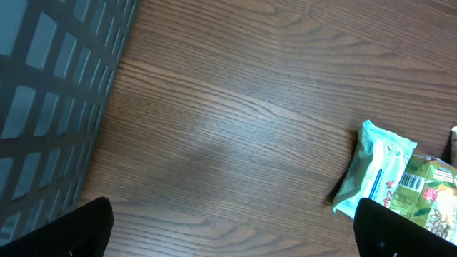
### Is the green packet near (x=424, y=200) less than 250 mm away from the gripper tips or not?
no

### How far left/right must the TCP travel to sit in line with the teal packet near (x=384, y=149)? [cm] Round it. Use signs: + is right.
19

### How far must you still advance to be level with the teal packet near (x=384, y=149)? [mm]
172

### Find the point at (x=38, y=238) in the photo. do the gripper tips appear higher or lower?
higher

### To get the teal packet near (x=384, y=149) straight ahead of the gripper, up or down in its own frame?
down

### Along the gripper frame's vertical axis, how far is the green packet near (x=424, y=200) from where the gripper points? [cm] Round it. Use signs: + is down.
14

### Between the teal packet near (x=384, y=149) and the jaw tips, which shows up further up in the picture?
the teal packet near (x=384, y=149)

